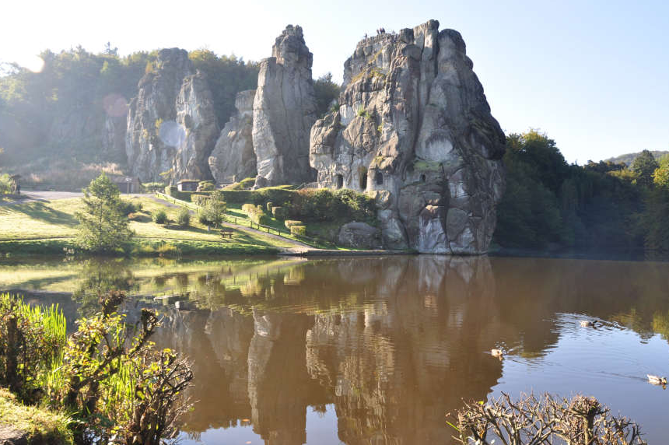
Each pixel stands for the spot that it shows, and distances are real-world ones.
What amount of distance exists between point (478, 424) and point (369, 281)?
2087 centimetres

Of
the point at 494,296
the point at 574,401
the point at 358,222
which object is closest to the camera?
the point at 574,401

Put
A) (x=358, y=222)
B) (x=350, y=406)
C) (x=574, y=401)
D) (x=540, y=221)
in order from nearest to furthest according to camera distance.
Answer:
(x=574, y=401), (x=350, y=406), (x=358, y=222), (x=540, y=221)

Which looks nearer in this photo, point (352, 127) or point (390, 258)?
point (390, 258)

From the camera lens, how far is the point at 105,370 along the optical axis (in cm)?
665

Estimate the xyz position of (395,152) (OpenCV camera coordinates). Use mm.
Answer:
(7242, -8356, 51122)

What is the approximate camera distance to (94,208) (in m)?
37.8

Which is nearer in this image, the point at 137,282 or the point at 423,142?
the point at 137,282

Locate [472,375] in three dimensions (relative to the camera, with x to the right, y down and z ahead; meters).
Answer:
(3.32, 3.67, 10.32)

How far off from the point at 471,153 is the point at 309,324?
41346 mm

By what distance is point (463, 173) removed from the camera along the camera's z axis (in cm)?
4831

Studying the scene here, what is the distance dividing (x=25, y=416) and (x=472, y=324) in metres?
13.8

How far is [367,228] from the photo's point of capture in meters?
49.8

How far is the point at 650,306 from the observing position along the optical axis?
63.9 feet

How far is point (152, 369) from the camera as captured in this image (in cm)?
563

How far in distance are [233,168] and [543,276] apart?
54183 millimetres

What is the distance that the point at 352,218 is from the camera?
51476 mm

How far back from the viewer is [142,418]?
5.35 meters

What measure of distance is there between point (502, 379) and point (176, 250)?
34312 millimetres

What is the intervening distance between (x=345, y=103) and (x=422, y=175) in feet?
54.0

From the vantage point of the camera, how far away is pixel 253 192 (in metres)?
57.1

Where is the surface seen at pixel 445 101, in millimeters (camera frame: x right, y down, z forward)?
(13462, -14697, 52386)
